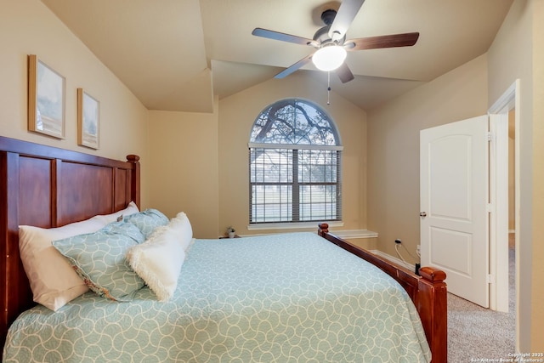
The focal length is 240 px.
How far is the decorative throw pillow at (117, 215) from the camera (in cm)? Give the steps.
Edges: (94, 218), (134, 202)
Real span ≈ 34.4 cm
Apparent span = √((134 - 94)² + (218 - 202)²) = 43 px
Depth = focal length × real span / apparent span = 240 × 34.4 / 43 = 192.0 cm
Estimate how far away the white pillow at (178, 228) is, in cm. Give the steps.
Edges: (170, 219), (189, 247)
Real span ≈ 27.0 cm
Apparent span = √((189 - 170)² + (247 - 219)²) = 34 px
Depth = focal length × real span / apparent span = 240 × 27.0 / 34 = 190.6 cm
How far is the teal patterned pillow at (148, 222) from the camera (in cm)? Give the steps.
Edges: (122, 220), (169, 221)
Real span ≈ 35.8 cm
Apparent span = √((169 - 122)² + (221 - 220)²) = 47 px
Depth = focal length × real span / apparent span = 240 × 35.8 / 47 = 182.8 cm
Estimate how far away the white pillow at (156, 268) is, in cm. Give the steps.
Edges: (132, 247), (173, 295)
Real span ≈ 31.2 cm
Apparent span = √((173 - 132)² + (295 - 247)²) = 63 px
Depth = focal length × real span / apparent span = 240 × 31.2 / 63 = 118.9 cm
